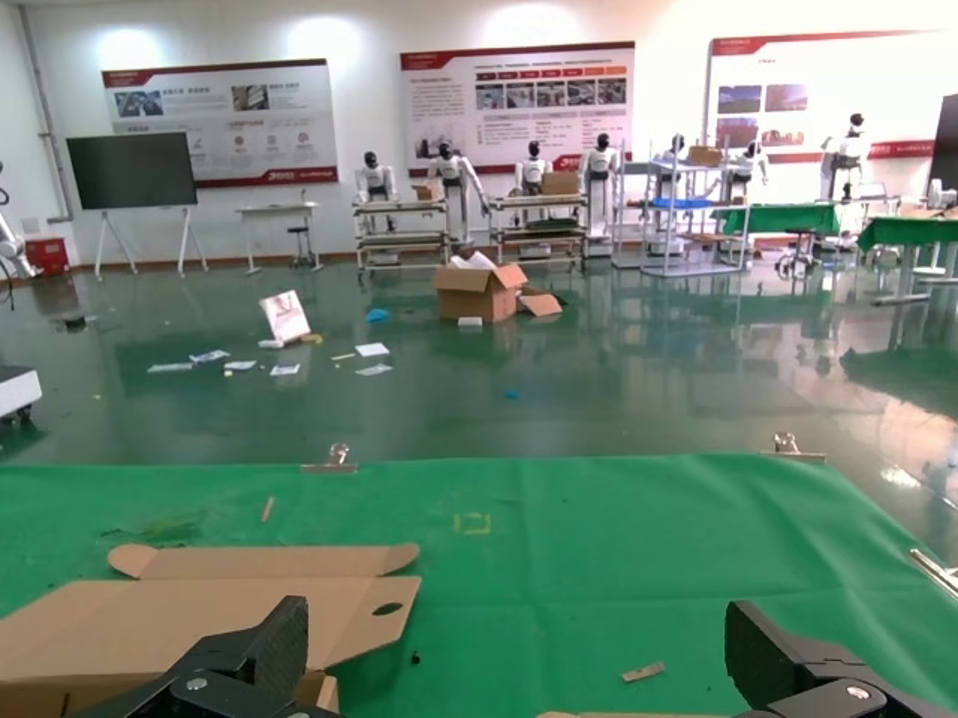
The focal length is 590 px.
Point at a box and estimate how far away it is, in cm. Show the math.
Position in the image: (470, 292)
Endpoints: (439, 294), (515, 292)
Apparent size = √((515 − 439)² + (294 − 292)²) = 76 px
True size ≈ 56.3 cm
Depth = focal length × true size / apparent size = 590 × 56.3 / 76 = 437.1 cm
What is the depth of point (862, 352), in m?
3.89
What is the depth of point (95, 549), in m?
0.60
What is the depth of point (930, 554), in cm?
54.4
